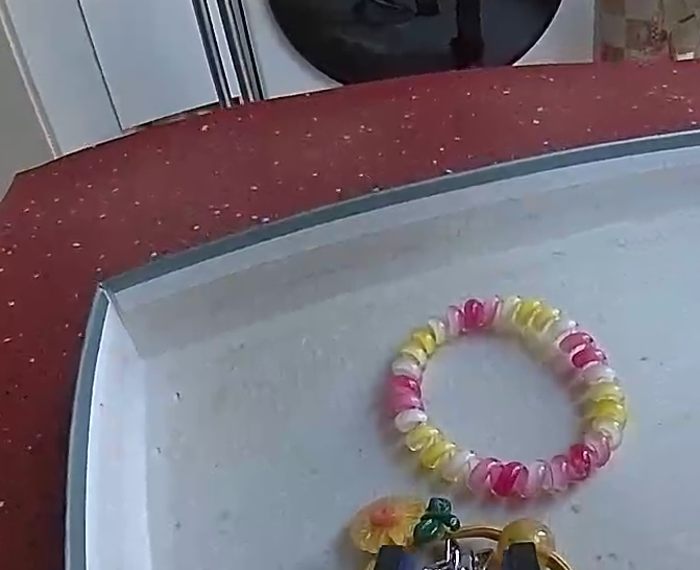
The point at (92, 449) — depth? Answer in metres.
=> Its depth is about 0.158 metres.
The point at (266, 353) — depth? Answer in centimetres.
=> It's roughly 20.8 centimetres from the lens.
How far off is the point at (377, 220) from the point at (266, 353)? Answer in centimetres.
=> Best guess: 5.6 centimetres.
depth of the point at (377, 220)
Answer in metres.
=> It's roughly 0.212 metres from the lens.
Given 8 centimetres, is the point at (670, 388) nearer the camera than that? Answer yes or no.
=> no
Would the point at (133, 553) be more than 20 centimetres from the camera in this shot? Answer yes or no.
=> no
